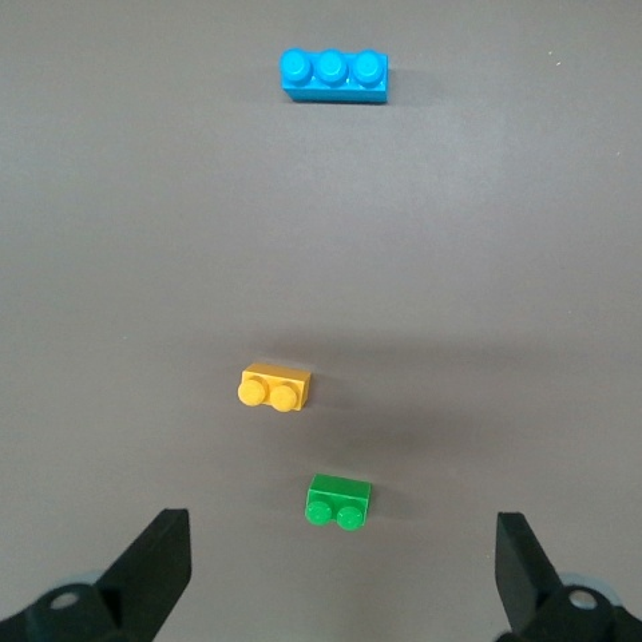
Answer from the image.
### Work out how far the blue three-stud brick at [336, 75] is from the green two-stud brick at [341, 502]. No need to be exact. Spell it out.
four hundred five millimetres

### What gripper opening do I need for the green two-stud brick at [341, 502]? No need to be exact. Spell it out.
sixty-three millimetres

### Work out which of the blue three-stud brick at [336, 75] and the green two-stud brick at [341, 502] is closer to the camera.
the blue three-stud brick

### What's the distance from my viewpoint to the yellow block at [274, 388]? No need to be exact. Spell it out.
five hundred six millimetres

